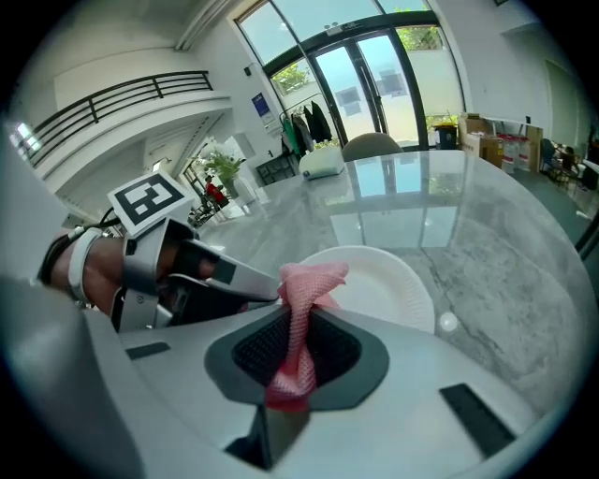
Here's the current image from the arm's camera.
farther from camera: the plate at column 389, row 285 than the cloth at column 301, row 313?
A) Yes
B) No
A) Yes
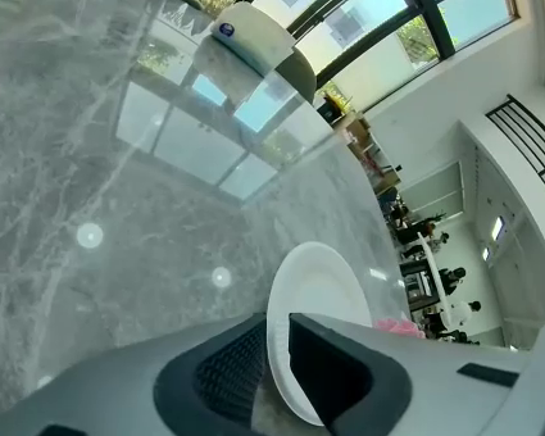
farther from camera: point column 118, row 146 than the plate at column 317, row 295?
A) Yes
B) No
B) No
